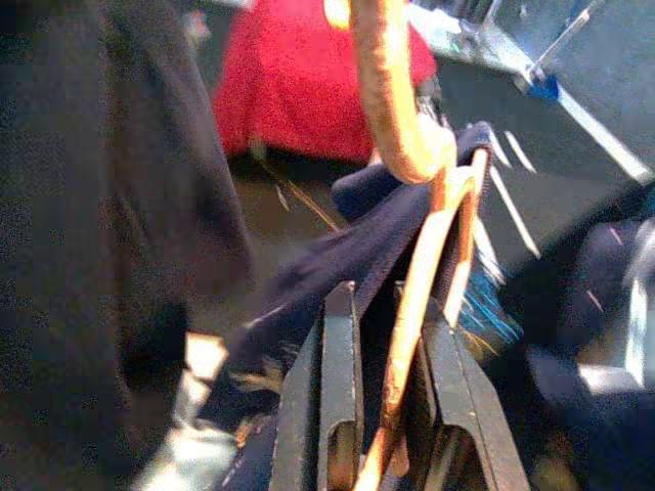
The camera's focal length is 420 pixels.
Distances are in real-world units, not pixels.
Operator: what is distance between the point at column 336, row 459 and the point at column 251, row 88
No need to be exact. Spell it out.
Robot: One thousand ten millimetres.
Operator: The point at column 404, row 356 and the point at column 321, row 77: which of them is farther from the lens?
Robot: The point at column 321, row 77.
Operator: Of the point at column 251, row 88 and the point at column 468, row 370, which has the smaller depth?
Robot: The point at column 468, row 370.
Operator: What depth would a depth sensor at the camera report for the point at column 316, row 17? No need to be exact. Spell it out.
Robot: One thousand twelve millimetres.
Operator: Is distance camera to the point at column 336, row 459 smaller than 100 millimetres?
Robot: Yes.
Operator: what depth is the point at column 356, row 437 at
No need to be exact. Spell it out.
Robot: Sixty-six millimetres.
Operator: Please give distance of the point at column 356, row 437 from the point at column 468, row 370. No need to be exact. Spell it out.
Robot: Twenty-four millimetres.
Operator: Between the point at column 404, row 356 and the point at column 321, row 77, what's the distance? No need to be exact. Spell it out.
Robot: Nine hundred fifty millimetres.
